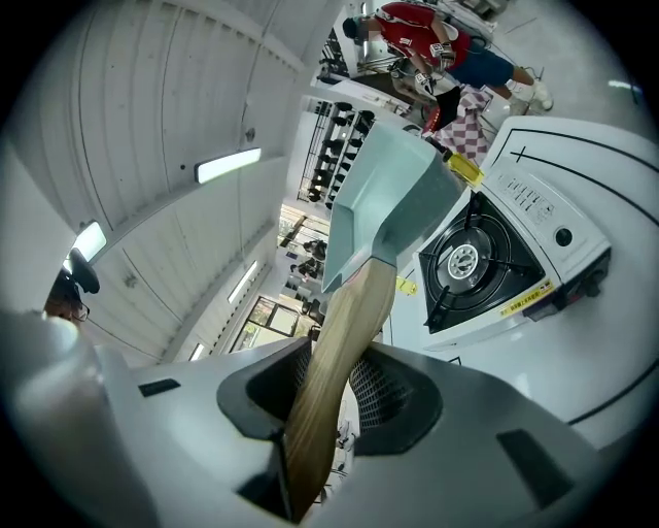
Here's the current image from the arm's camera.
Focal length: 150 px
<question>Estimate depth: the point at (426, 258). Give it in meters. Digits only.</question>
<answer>0.345</answer>
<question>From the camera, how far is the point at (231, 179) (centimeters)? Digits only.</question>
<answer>210.4</answer>
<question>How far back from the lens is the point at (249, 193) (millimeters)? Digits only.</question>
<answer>2790</answer>
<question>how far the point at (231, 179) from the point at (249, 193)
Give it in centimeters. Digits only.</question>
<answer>69.0</answer>
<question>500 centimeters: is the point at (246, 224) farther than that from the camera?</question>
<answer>no</answer>
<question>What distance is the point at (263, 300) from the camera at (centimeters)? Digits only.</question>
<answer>523.3</answer>
